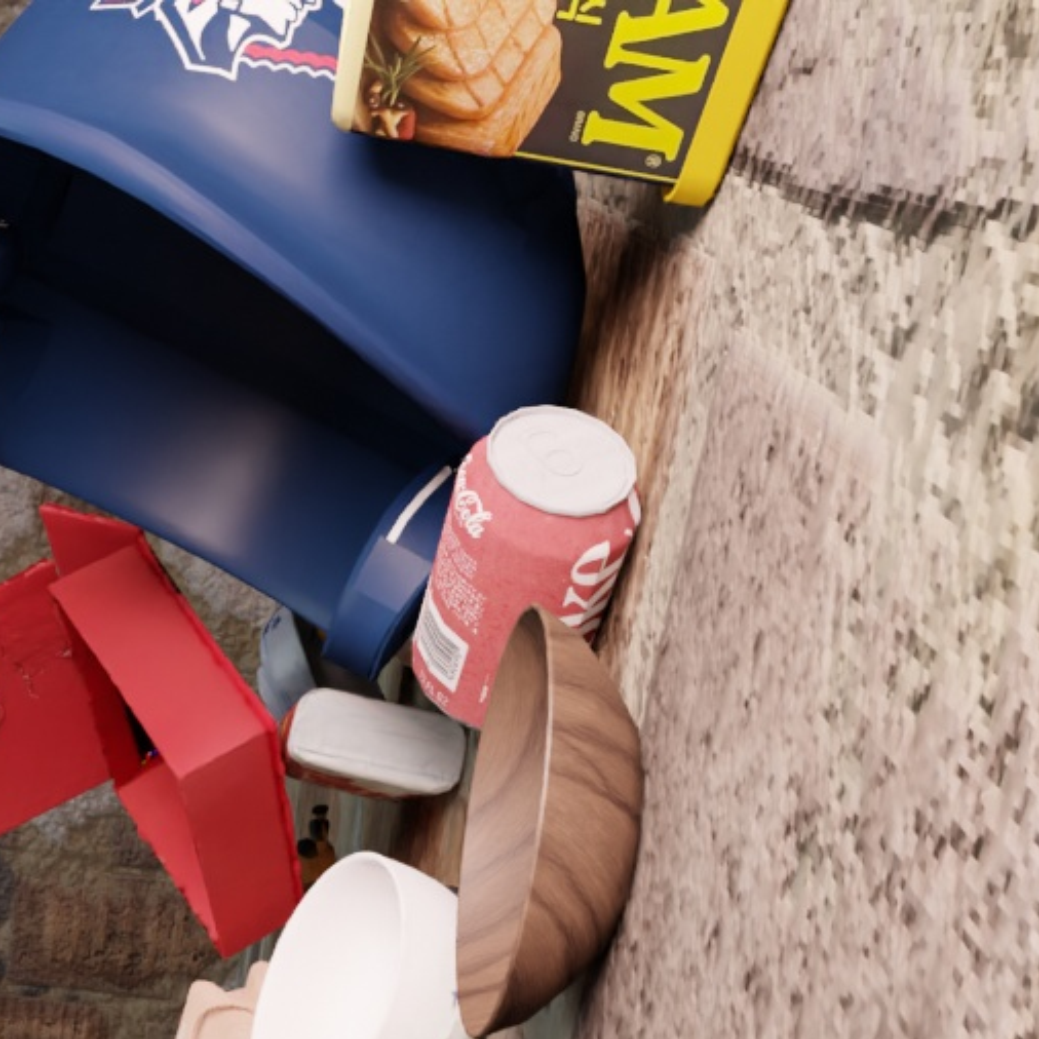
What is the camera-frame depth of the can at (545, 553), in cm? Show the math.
Edge pixels: (583, 412), (467, 726)
Actual size across the line of sight ≈ 10.0 cm
Size in pixels = sqrt((583 - 467)^2 + (726 - 412)^2) = 335 px
Focal length ≈ 1880 px
Distance = focal length * actual size / size in pixels = 1880 * 10.0 / 335 = 56.1 cm
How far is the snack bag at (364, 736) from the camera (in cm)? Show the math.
Edge pixels: (283, 727), (462, 768)
Actual size across the line of sight ≈ 9.1 cm
Size in pixels = sqrt((462 - 283)^2 + (768 - 727)^2) = 184 px
Distance = focal length * actual size / size in pixels = 1880 * 9.1 / 184 = 93.0 cm
